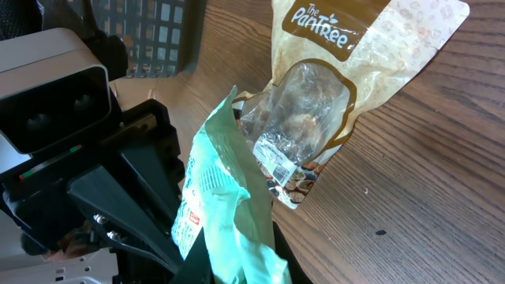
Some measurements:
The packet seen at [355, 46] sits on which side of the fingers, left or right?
right

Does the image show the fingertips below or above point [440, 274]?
above

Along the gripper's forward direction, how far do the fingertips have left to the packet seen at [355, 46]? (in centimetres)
12.9 cm

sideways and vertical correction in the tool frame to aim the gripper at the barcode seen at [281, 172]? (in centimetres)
right by 3.1 cm, down by 6.7 cm

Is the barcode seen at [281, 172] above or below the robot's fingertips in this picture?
above

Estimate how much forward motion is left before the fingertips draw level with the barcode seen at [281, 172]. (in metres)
0.154 m

